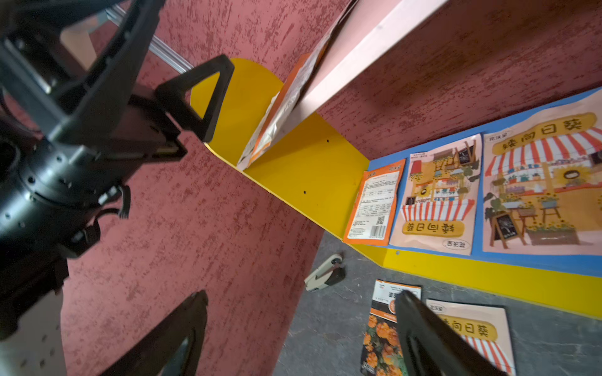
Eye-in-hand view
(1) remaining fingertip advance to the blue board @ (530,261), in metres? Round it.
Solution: around 0.09 m
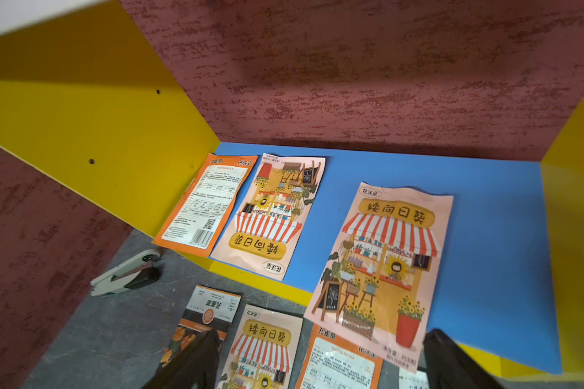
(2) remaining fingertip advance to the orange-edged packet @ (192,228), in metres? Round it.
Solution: around 0.24 m
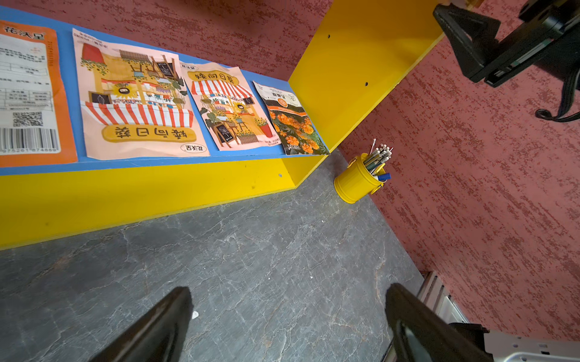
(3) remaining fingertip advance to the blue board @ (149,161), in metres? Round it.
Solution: around 0.14 m
